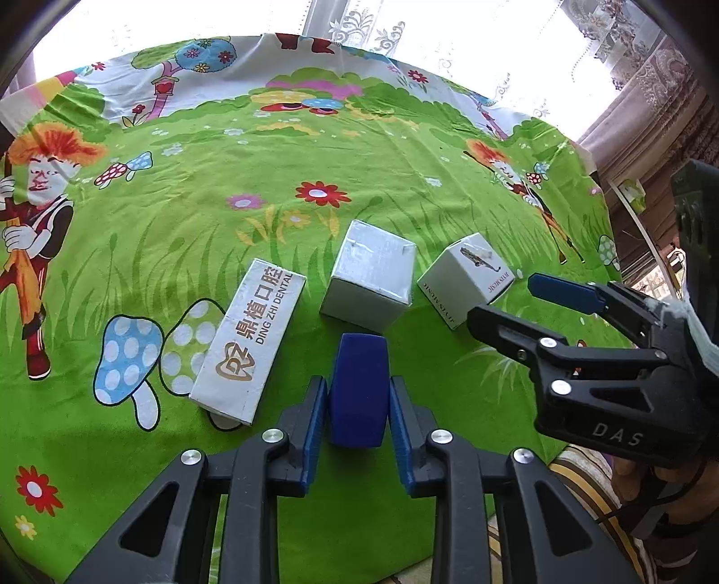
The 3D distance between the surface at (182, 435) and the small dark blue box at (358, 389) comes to 8.7 centimeters.
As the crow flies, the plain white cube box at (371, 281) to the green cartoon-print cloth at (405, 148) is 22.9 centimeters.
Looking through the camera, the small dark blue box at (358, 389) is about 11.0 centimeters away.
